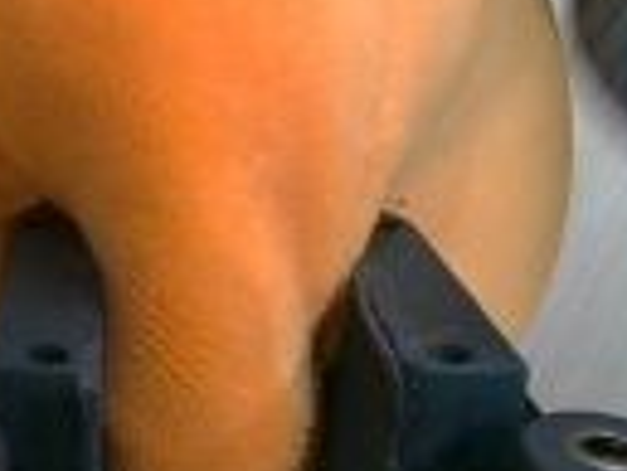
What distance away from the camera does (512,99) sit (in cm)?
11.4

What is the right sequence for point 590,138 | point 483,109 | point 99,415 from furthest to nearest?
1. point 590,138
2. point 483,109
3. point 99,415

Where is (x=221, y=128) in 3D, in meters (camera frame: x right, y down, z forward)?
(-0.007, -0.008, 0.080)

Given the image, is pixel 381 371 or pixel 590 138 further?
pixel 590 138

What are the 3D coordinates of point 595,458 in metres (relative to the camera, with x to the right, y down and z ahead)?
(0.018, 0.015, 0.073)

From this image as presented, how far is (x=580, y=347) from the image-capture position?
26.3 cm

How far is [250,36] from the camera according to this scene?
0.080 meters

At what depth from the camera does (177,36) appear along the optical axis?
78 mm

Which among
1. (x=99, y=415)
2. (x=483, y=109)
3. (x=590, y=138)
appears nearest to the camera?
(x=99, y=415)

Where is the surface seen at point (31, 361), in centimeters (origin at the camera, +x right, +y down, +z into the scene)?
(-2.1, 0.9, 7.5)

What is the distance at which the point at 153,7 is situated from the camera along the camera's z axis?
7.7 cm

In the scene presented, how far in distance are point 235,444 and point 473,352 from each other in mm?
20

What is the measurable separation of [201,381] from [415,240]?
2.7 cm

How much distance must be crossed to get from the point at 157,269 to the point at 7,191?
1.9 cm

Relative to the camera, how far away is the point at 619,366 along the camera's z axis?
0.868ft

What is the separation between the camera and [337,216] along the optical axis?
8.8 cm

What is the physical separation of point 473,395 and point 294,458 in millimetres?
19

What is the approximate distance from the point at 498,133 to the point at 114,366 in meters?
0.050

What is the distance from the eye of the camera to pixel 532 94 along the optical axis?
11.9cm

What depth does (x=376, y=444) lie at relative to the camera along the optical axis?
0.262ft
